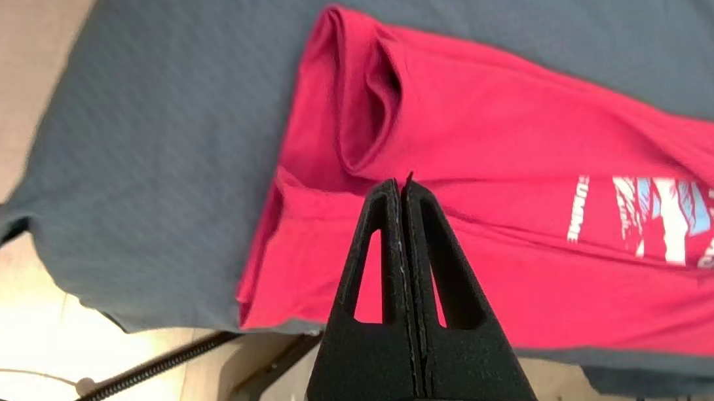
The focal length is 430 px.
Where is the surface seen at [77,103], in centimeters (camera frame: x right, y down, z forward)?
(-14.3, -5.0, 21.9)

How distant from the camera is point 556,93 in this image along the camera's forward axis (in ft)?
0.88

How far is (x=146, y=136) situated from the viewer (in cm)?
21.6

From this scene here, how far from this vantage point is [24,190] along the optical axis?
220 mm

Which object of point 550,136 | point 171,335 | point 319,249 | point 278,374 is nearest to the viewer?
point 319,249

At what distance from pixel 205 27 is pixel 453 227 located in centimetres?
17.3

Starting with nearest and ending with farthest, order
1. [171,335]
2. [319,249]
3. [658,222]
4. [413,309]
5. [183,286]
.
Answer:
[413,309], [319,249], [183,286], [658,222], [171,335]

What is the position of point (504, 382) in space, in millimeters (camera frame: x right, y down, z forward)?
(26, 32, 74)

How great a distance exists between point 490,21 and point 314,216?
183mm

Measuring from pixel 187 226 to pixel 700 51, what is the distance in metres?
0.44

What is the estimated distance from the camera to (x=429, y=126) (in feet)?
0.70

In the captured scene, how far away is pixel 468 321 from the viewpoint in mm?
89

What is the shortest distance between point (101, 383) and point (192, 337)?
0.15 m

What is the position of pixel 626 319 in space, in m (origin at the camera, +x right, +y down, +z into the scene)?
(0.206, 0.091, 0.320)

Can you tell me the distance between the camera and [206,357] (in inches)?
28.66

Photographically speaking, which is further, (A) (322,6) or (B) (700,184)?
(B) (700,184)

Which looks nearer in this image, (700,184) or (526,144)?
(526,144)

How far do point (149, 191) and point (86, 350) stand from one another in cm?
60.4

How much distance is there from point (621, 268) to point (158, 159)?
1.012 ft

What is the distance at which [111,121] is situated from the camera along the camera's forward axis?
0.708ft

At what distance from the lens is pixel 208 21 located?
0.719 feet

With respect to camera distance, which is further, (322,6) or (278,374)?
(278,374)

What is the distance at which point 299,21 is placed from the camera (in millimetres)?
228
